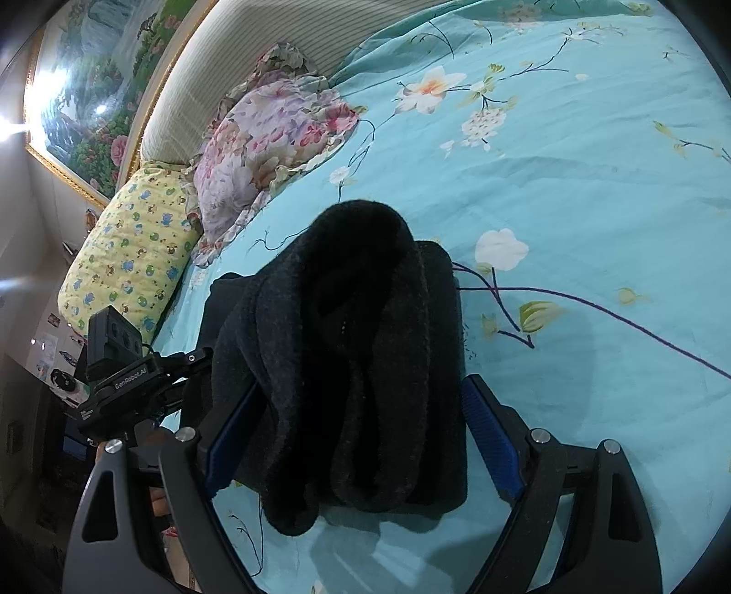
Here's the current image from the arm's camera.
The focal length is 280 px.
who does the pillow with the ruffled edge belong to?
Can't tell who owns it from the photo.

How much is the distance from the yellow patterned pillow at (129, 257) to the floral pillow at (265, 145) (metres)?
The distance is about 0.457 metres.

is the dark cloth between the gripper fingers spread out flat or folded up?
folded up

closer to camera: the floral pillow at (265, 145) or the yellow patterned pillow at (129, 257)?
The floral pillow is closer.

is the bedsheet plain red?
no, it's light blue with flowers

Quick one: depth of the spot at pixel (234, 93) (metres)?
That's 0.420 metres.

